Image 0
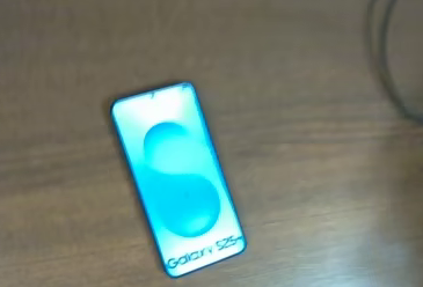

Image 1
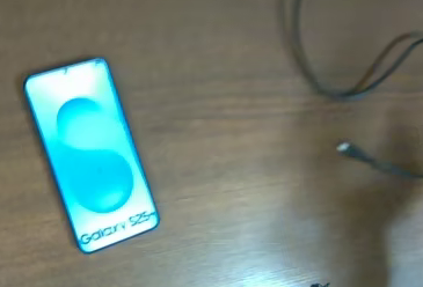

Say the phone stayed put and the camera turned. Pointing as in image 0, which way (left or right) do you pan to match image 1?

right

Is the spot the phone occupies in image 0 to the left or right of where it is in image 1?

right

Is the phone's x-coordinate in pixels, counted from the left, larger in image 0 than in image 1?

yes

